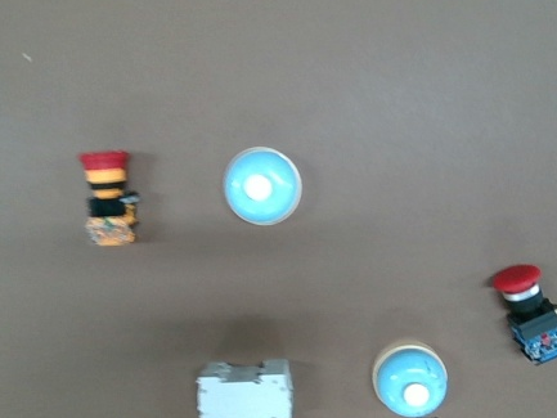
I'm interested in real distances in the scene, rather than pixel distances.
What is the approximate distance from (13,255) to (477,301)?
1.361 feet

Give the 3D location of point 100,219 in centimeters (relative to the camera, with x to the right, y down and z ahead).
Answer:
(-14.5, 0.9, 41.6)

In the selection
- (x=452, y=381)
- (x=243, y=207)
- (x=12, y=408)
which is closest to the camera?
(x=243, y=207)

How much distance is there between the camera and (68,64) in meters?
0.435

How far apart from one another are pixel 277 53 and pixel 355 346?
260 mm

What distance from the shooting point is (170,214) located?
0.439 metres

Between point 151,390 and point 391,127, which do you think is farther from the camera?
point 151,390

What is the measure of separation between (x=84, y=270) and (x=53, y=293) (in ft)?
0.122

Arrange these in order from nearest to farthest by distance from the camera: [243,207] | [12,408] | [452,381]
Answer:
[243,207], [452,381], [12,408]

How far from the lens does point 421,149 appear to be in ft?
1.361

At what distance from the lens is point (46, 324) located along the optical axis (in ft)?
1.498

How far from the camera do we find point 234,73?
42.4 centimetres

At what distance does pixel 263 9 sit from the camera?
0.417 meters

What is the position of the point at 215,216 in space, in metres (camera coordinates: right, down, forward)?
(-0.054, 0.007, 0.436)

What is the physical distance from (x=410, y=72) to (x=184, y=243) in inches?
9.41

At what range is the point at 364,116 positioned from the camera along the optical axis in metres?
0.417

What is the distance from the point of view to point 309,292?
1.425ft

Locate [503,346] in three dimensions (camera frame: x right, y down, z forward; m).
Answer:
(0.199, 0.122, 0.422)

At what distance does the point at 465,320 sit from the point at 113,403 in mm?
330

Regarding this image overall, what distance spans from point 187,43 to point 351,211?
19.5 centimetres

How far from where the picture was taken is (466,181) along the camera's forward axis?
0.413m

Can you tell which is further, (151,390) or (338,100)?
(151,390)
